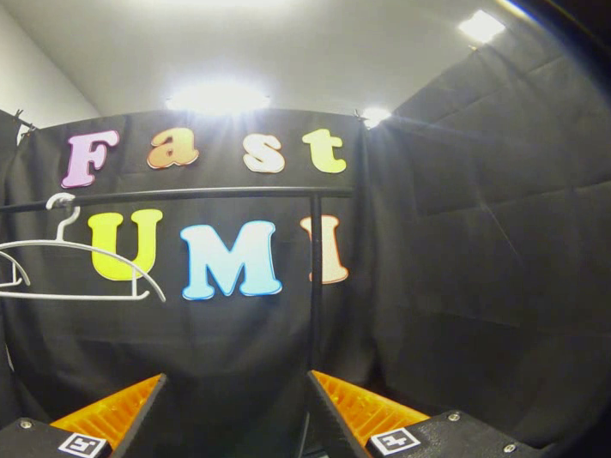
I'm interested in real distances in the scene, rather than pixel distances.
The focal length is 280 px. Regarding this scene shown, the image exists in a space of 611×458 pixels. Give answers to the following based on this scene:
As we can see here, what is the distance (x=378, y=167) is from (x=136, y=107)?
282.6cm

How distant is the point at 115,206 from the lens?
0.931m

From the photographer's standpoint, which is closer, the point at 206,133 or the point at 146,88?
the point at 206,133

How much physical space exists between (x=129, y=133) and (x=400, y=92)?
2.817 metres

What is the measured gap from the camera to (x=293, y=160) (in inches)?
47.22

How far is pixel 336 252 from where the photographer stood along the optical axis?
3.557 feet

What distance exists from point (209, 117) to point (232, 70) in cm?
159.9

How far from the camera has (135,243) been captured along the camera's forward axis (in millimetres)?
913

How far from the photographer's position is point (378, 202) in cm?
118.2

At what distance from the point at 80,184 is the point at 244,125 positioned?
0.829 meters

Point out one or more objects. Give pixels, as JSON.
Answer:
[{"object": "black rail", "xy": [166, 194]}]

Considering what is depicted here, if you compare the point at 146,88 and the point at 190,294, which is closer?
the point at 190,294

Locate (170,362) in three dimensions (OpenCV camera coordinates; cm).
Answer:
(-43.5, 51.5, 73.5)

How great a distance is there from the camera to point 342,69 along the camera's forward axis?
2288 mm

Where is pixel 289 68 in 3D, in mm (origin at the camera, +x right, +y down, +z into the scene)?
(-33, -1798, 2259)

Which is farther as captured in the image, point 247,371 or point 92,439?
point 247,371

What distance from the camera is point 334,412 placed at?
3.86 inches

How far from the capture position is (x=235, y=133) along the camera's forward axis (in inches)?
45.66
